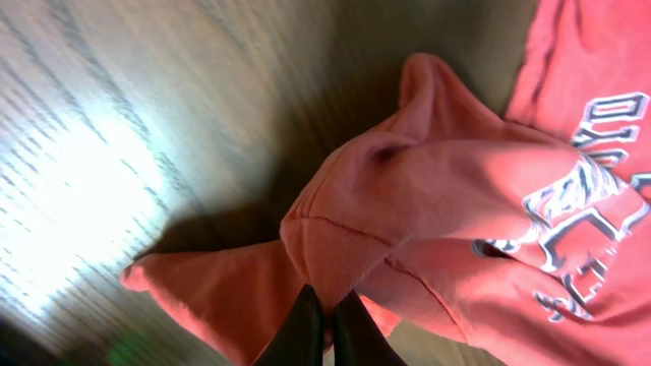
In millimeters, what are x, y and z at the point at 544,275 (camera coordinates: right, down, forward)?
(168, 71, 254)

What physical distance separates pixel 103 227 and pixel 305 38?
0.504ft

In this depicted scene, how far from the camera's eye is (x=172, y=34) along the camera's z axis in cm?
16.6

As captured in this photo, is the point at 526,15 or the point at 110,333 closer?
the point at 110,333

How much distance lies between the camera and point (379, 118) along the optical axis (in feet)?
0.698

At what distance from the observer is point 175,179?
0.185 m

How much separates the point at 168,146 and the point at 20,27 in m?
0.078

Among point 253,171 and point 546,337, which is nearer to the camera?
point 253,171

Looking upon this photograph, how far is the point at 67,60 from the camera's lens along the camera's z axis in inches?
6.13

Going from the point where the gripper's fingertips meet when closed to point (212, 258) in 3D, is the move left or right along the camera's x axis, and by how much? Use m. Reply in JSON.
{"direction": "left", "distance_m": 0.066}

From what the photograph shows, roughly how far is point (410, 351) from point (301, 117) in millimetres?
214

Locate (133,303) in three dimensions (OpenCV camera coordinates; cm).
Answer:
(-11.6, 7.2, 19.6)

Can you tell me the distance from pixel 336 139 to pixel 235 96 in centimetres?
6.5

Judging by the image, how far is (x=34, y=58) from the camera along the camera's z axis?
152 millimetres

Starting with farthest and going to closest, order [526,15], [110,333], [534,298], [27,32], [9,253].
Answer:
[534,298] > [526,15] > [110,333] > [9,253] > [27,32]

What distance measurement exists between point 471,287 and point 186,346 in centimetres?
19.6

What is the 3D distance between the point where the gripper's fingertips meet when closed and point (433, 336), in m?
0.223

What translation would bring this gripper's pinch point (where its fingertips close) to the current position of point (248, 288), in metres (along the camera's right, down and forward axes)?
(-0.042, 0.024, 0.086)

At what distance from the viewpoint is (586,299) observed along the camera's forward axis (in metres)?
0.266

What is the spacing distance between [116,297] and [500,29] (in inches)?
11.72

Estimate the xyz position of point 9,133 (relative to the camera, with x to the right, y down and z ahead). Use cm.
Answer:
(-15.2, -2.4, 15.7)

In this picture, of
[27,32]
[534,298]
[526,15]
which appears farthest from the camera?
[534,298]

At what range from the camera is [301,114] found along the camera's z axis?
0.645 ft

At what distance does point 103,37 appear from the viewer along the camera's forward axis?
0.157m

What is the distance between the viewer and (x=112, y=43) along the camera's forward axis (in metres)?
0.159

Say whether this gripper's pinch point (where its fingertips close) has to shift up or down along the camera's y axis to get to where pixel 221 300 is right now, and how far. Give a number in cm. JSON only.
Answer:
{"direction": "down", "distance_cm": 2.9}

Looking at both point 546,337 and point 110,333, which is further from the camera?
point 546,337
